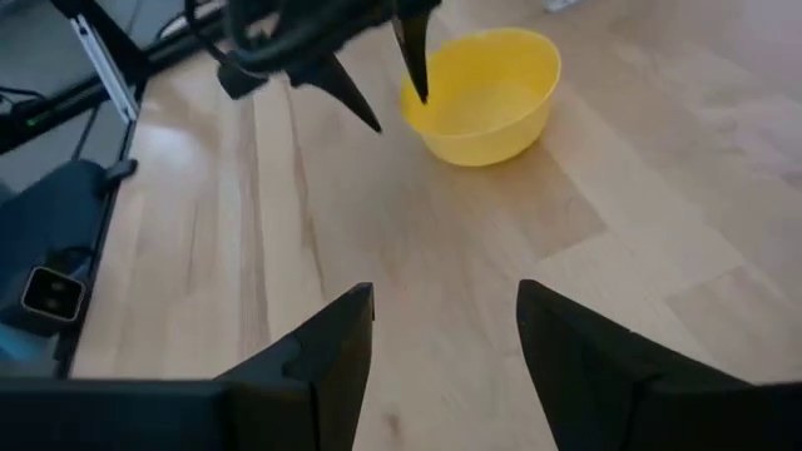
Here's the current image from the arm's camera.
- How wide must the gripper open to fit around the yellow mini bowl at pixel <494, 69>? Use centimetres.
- 11.6cm.
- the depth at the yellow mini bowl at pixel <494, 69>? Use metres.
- 0.338m.
